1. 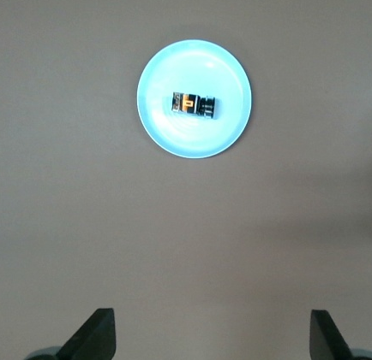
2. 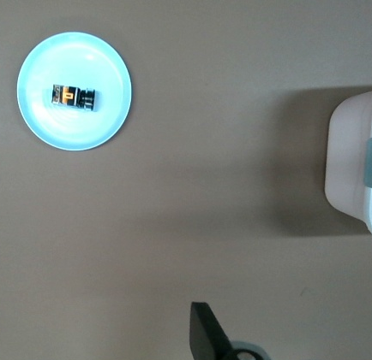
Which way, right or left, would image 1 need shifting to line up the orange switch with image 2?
Left.

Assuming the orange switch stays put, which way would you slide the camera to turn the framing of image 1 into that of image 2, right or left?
Right.

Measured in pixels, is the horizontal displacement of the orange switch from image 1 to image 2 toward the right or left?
Left.

